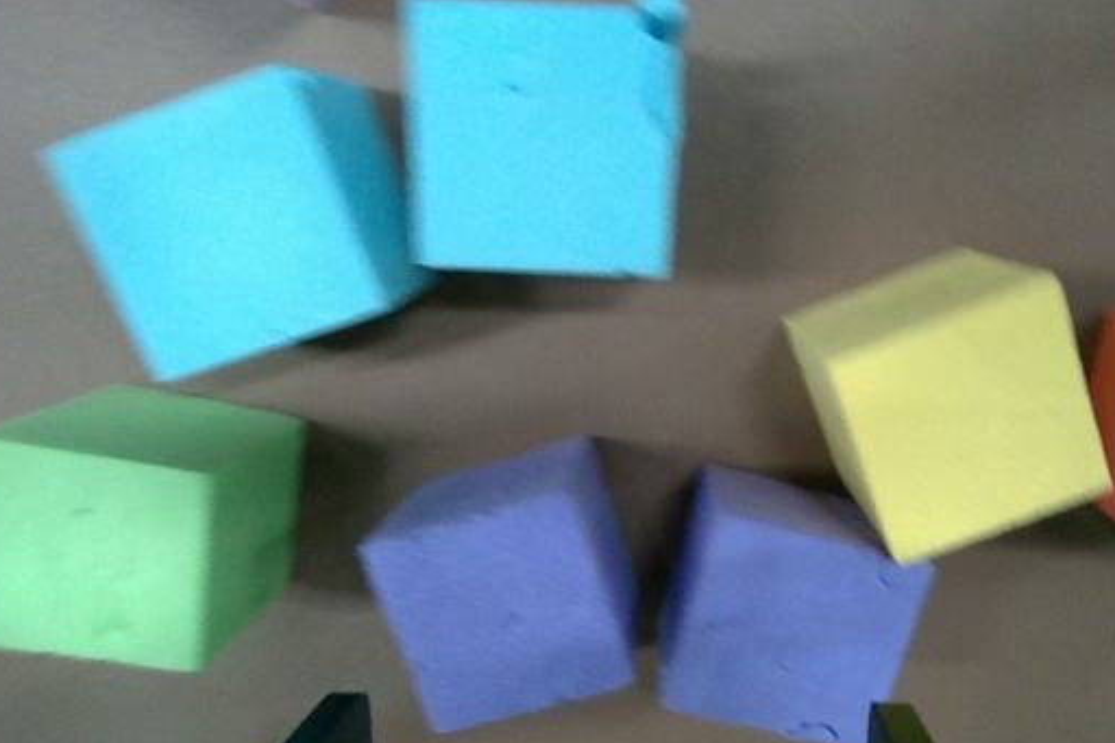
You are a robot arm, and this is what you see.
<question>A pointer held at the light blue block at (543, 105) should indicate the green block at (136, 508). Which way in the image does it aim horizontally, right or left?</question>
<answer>left</answer>
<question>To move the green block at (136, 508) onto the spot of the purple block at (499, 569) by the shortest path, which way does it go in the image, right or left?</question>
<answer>right</answer>
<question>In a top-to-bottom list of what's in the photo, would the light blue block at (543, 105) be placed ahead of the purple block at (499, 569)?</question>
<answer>yes</answer>
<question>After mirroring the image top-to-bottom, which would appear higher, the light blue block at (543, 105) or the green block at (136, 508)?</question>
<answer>the green block</answer>
